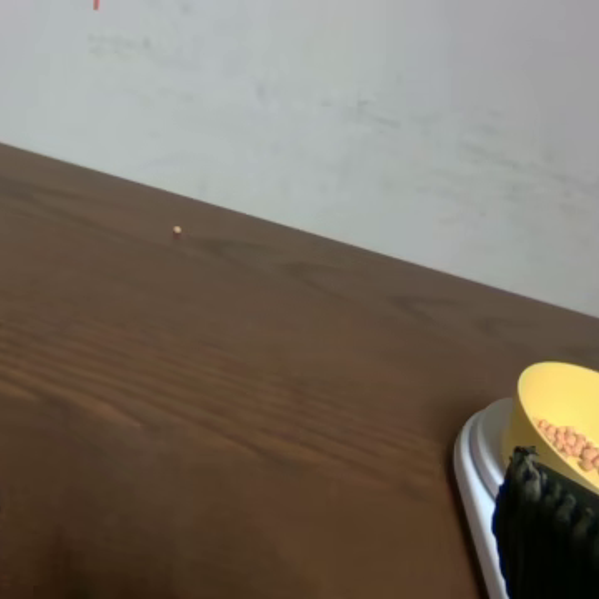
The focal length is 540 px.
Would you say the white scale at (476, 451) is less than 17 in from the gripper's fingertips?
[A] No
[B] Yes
B
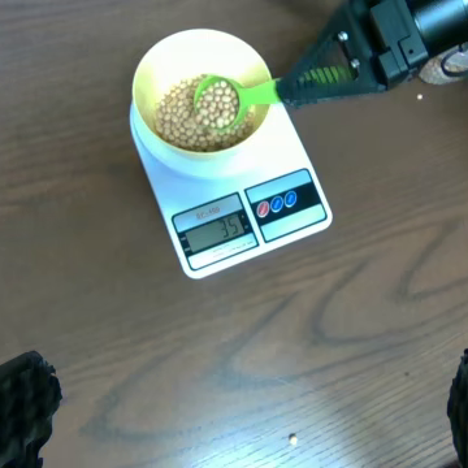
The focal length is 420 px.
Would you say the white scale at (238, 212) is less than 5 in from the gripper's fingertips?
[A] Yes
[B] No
B
